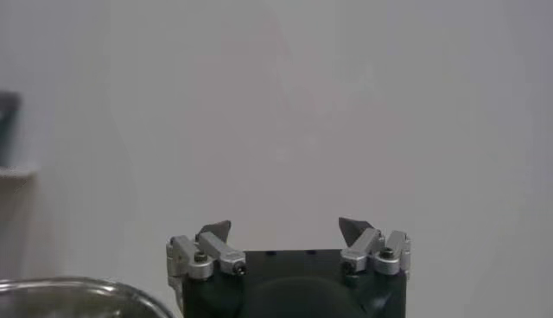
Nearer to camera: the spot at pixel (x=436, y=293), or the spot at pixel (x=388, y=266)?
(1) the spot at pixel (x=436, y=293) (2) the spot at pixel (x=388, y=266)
2

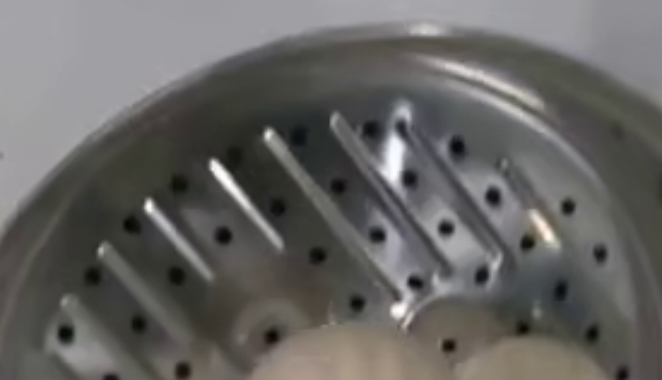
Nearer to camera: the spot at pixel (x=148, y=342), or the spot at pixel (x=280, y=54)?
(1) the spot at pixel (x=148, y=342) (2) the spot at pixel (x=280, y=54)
2

